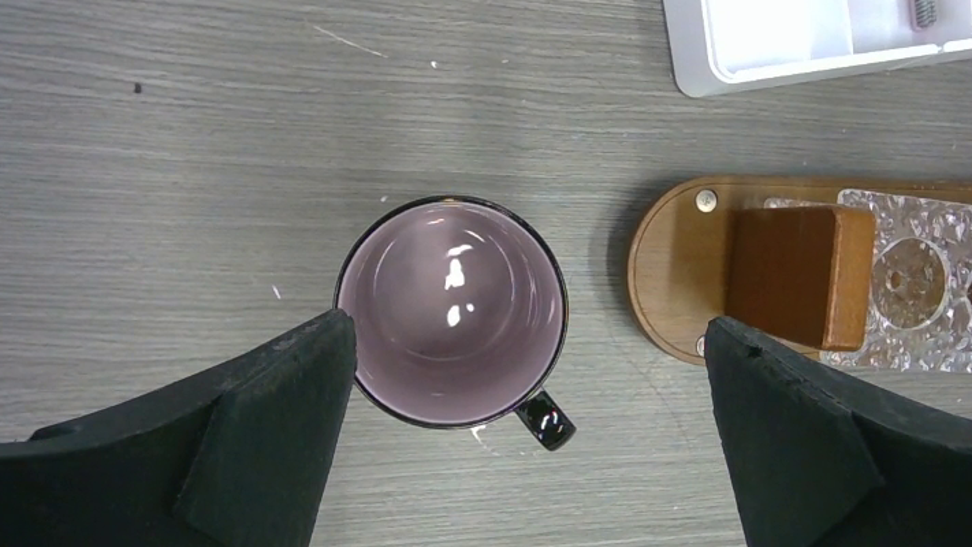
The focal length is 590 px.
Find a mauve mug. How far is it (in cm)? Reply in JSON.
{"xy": [451, 291], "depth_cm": 29.8}
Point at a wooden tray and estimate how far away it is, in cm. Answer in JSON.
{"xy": [677, 259], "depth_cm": 30.4}
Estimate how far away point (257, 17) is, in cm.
28.1
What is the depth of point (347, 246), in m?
0.296
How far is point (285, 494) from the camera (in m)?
0.108
